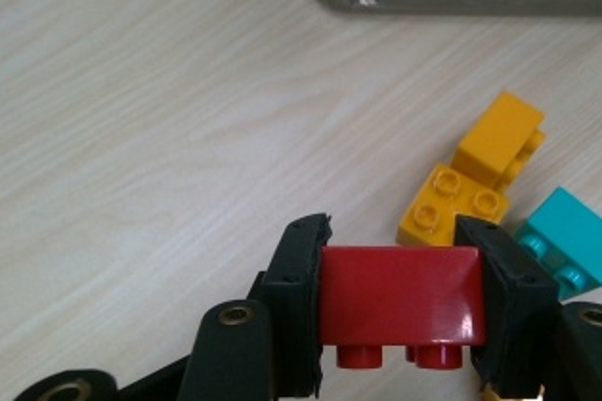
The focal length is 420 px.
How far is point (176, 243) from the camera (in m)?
0.177
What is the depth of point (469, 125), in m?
0.190
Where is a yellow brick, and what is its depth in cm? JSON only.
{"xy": [503, 138], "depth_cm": 15.2}
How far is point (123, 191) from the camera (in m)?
0.186
